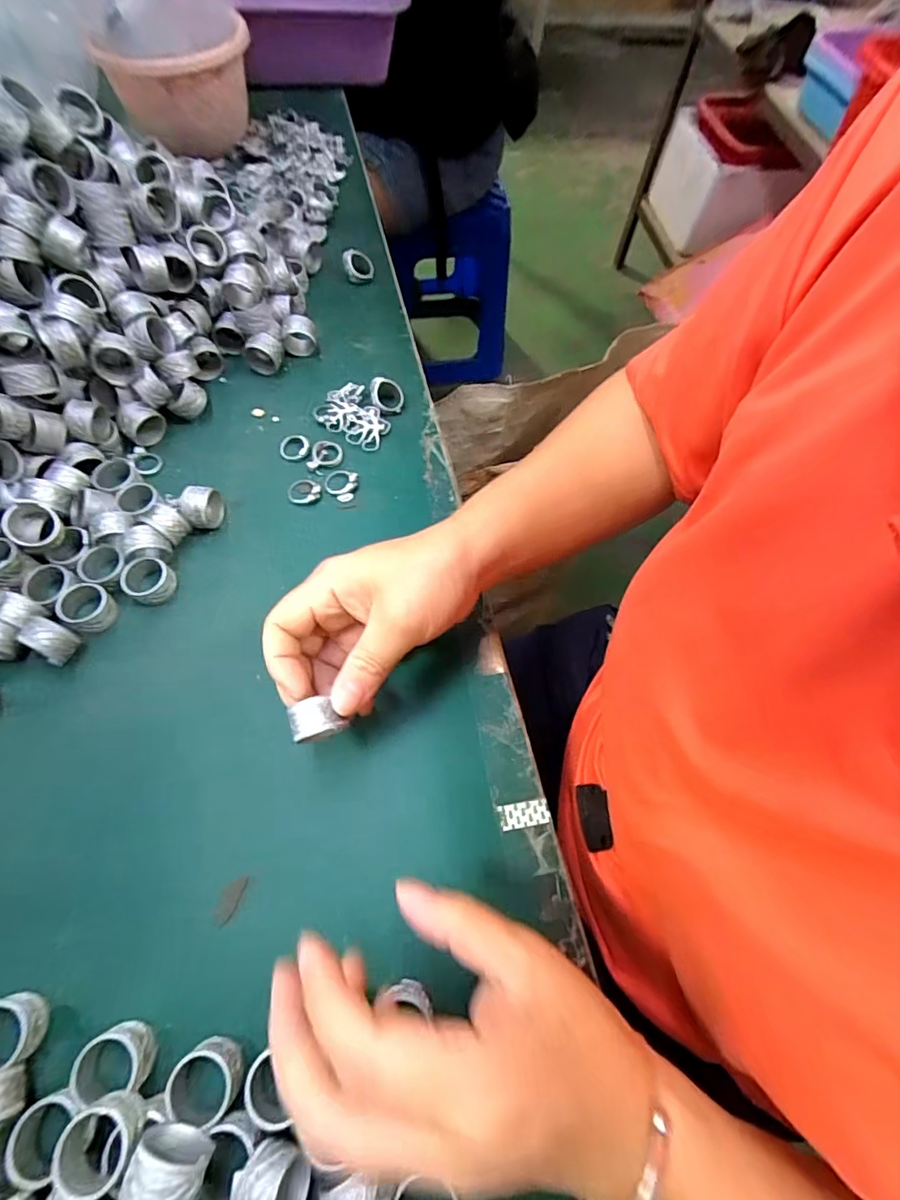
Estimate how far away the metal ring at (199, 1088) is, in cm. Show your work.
Opposite edges: (209, 1037), (208, 1129)
Physical span ≈ 4.0 cm
Span in the image = √((209 - 208)² + (1129 - 1037)²) = 92 px
Focal length ≈ 520 px
Distance = focal length × physical span / span in the image = 520 × 4.0 / 92 = 22.6 cm
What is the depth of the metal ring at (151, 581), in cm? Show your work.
Opposite edges: (119, 582), (177, 582)
Physical span ≈ 3.7 cm
Span in the image = 177 - 119 = 58 px
Distance = focal length × physical span / span in the image = 520 × 3.7 / 58 = 33.2 cm
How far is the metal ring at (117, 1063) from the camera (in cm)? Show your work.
Opposite edges: (72, 1064), (154, 1064)
Physical span ≈ 3.6 cm
Span in the image = 154 - 72 = 82 px
Distance = focal length × physical span / span in the image = 520 × 3.6 / 82 = 22.8 cm
